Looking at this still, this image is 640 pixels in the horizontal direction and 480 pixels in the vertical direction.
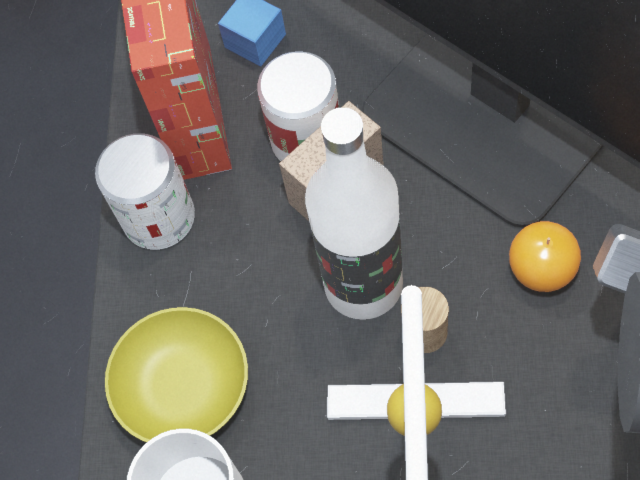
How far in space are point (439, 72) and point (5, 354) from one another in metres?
1.110

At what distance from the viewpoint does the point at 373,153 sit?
111.2 cm

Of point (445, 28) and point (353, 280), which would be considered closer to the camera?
point (353, 280)

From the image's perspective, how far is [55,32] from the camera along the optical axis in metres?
2.268

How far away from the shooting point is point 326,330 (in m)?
1.095

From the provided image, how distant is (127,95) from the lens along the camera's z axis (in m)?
1.223

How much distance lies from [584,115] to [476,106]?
15.8 cm

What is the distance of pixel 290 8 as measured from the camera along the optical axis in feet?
4.103

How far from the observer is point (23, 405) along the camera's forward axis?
1.955 m

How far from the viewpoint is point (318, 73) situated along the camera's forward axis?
1084 millimetres

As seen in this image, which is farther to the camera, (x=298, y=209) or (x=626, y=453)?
(x=298, y=209)

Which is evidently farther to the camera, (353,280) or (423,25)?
(423,25)

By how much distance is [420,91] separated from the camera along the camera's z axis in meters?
1.182

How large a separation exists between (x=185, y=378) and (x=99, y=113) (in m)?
1.195

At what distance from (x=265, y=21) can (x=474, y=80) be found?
0.734 feet

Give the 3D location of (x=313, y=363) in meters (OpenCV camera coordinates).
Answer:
(-0.006, 0.116, 1.082)

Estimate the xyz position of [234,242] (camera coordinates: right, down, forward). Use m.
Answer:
(-0.084, 0.002, 1.141)
